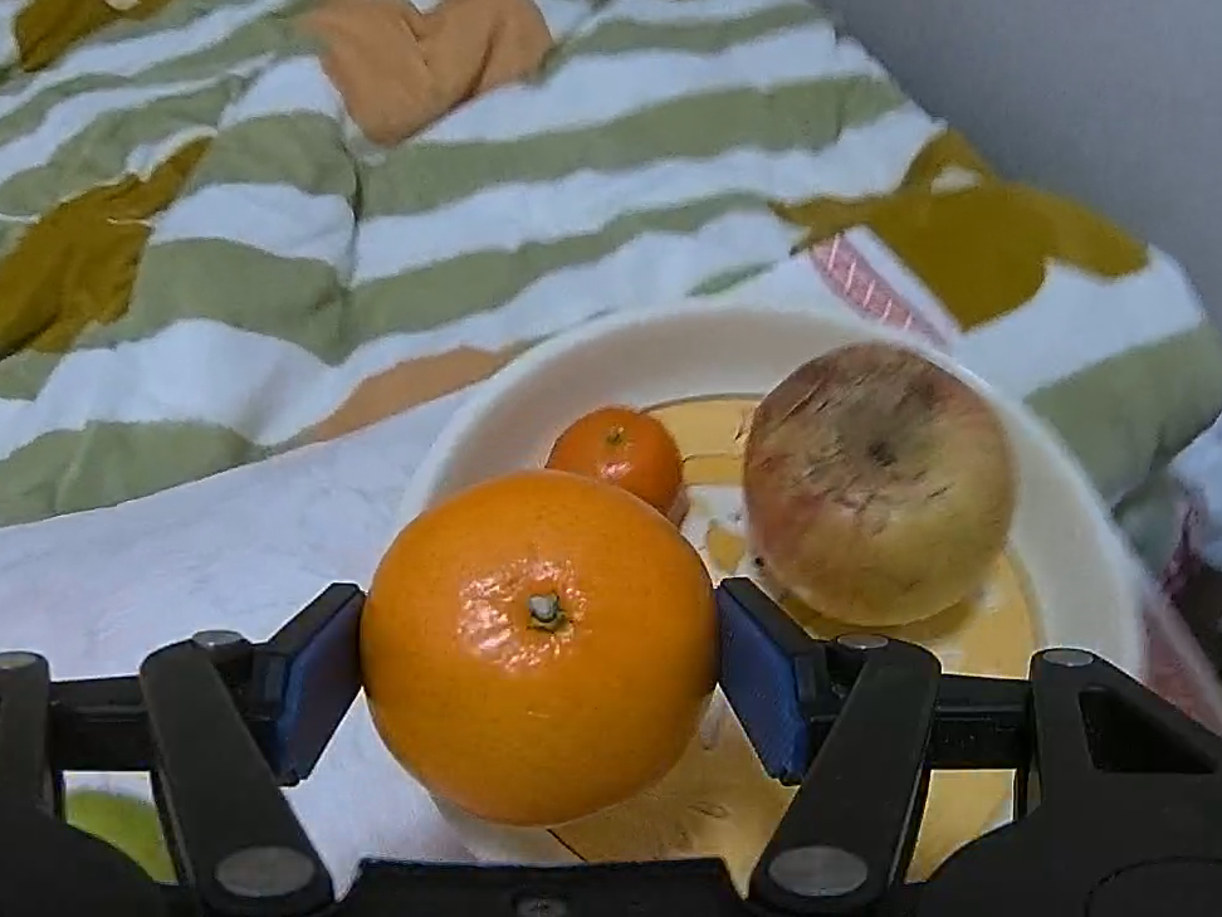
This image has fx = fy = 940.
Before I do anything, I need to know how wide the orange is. 2.1 inches
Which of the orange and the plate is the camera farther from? the plate
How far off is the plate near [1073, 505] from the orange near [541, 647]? 7.6 inches
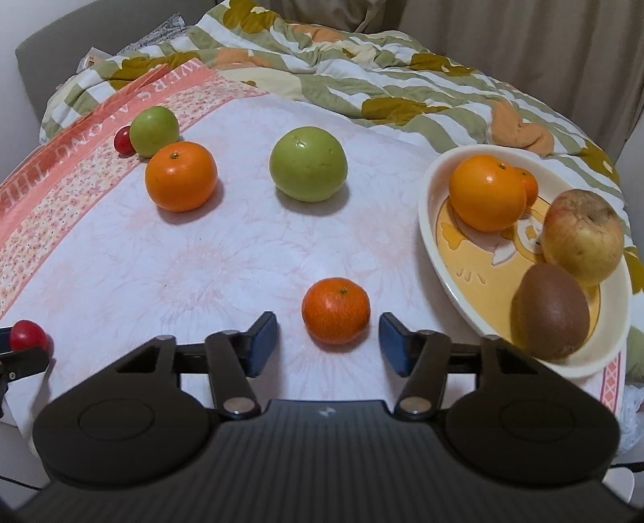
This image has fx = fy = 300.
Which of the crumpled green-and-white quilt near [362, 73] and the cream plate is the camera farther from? the crumpled green-and-white quilt
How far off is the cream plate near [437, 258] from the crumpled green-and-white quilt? 30.1 inches
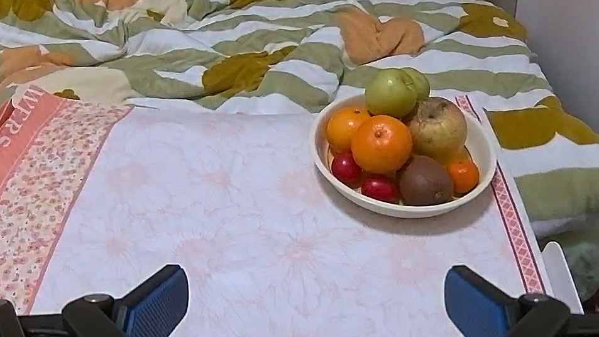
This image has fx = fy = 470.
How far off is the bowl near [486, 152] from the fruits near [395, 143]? 5.0 inches
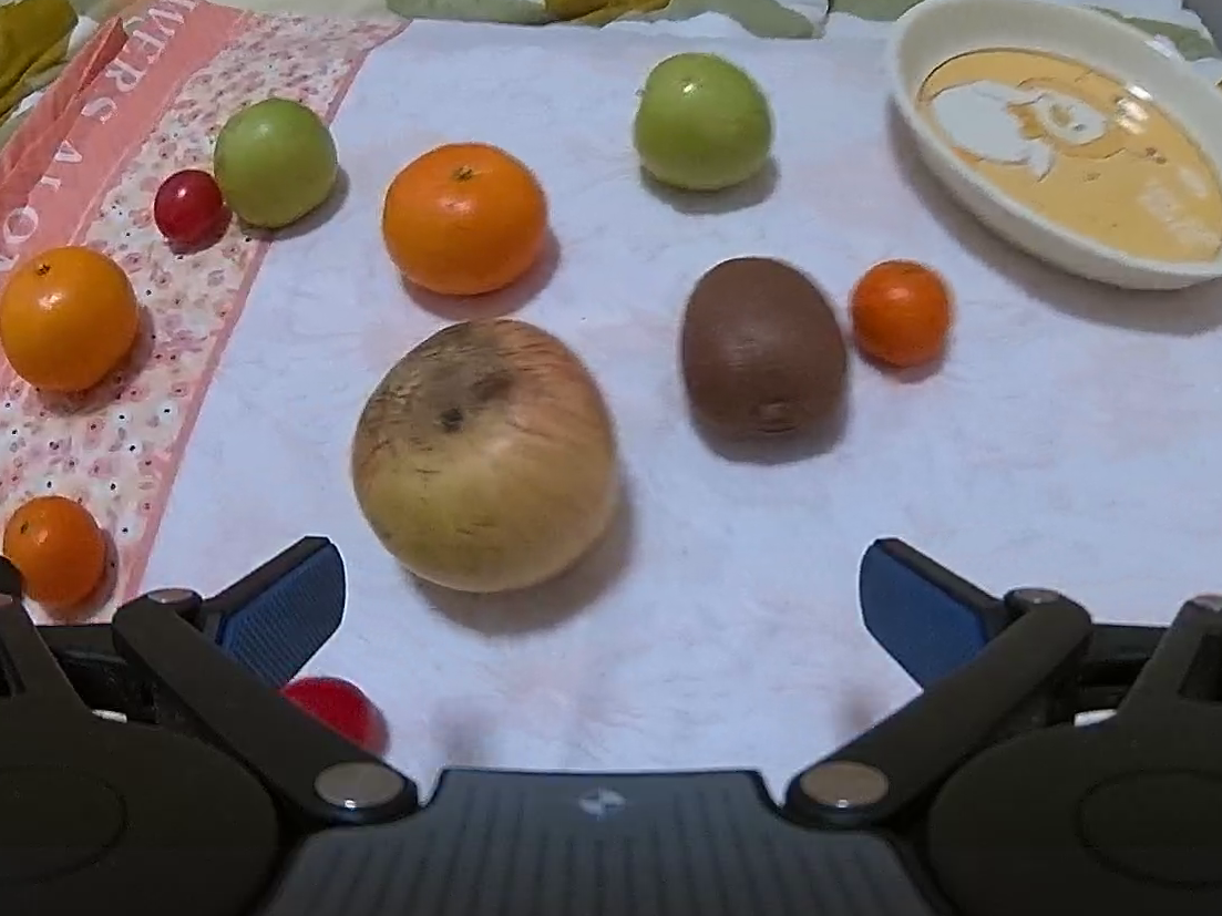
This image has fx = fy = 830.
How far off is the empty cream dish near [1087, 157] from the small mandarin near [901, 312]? 6.6 inches
